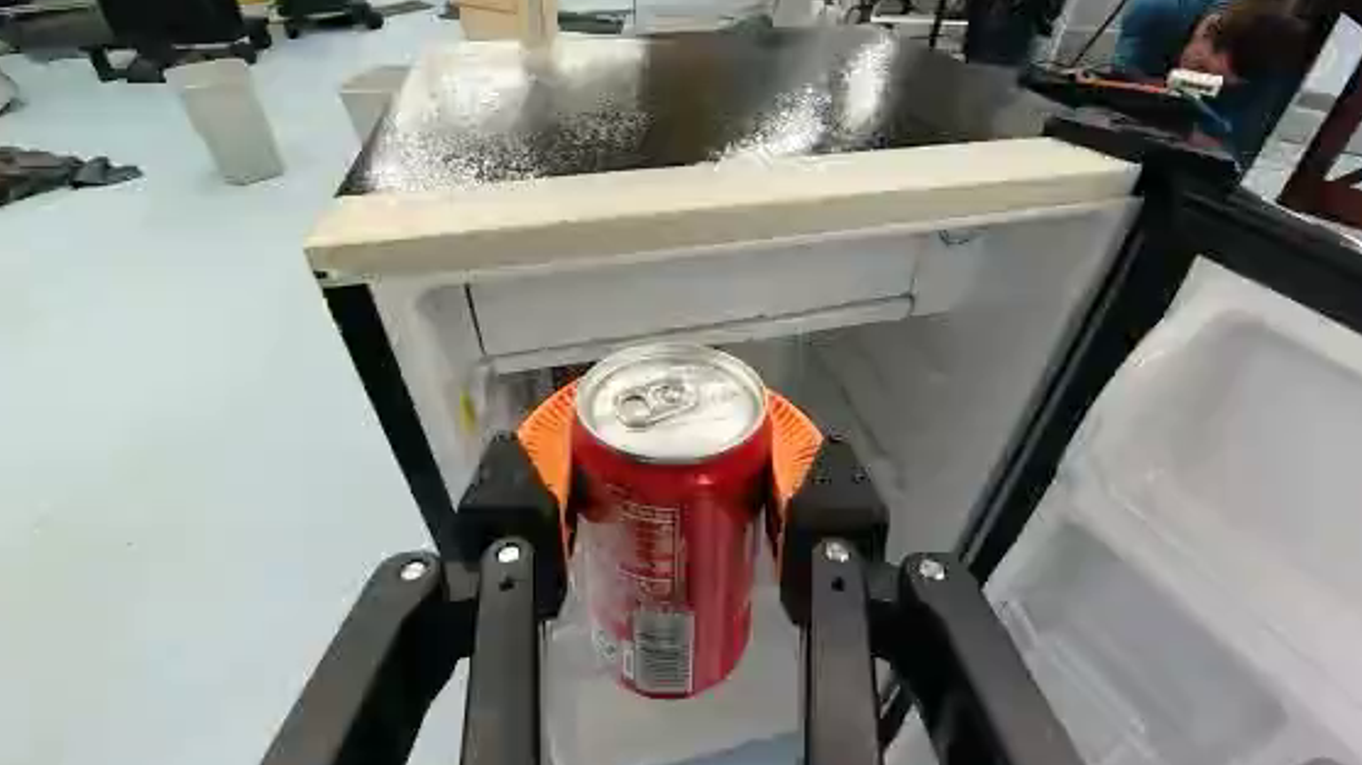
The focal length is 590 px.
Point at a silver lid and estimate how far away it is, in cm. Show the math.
Location: (663, 404)
Edges: (578, 403), (764, 403)
Span in the image = 764 - 578 = 186 px
True span ≈ 5.2 cm
Distance = focal length * true span / span in the image = 590 * 5.2 / 186 = 16.5 cm
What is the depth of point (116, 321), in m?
1.506
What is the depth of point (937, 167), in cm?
32.1
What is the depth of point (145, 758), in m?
0.742
